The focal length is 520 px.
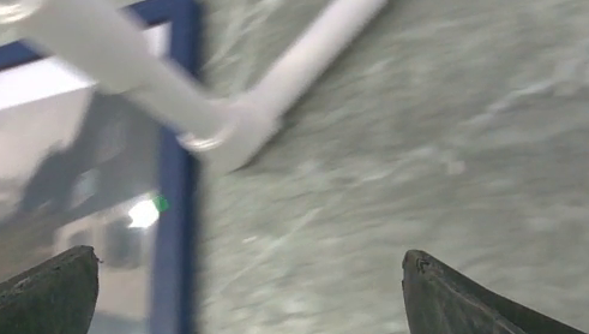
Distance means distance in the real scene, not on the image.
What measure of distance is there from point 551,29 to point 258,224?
0.206m

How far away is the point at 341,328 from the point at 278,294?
0.042 meters

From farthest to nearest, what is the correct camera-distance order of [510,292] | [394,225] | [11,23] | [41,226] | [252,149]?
[41,226]
[252,149]
[394,225]
[510,292]
[11,23]

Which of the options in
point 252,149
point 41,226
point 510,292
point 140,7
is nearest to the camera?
point 510,292

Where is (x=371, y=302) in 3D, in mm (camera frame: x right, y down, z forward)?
(42, 75, 287)

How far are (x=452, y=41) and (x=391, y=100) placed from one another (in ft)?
0.169

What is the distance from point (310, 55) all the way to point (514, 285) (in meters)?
0.176

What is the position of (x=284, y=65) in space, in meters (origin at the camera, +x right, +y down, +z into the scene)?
(-0.007, -0.063, 0.330)

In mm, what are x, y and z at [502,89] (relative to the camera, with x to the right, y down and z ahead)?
(118, -44, 307)

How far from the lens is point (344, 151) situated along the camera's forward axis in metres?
0.324

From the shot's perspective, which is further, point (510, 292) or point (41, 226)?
point (41, 226)

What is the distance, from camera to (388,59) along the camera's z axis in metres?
0.338

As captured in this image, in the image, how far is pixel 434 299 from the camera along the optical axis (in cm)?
11.9

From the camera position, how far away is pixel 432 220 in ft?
0.960

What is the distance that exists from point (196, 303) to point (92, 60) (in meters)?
0.169

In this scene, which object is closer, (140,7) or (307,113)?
(307,113)

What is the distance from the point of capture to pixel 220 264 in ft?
1.060

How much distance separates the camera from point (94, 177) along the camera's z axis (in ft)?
1.244

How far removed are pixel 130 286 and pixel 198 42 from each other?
18.4cm

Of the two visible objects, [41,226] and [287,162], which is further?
[41,226]

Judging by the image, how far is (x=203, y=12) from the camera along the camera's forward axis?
40.2 centimetres

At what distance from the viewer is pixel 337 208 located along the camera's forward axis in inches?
12.29

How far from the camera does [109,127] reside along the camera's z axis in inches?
15.38
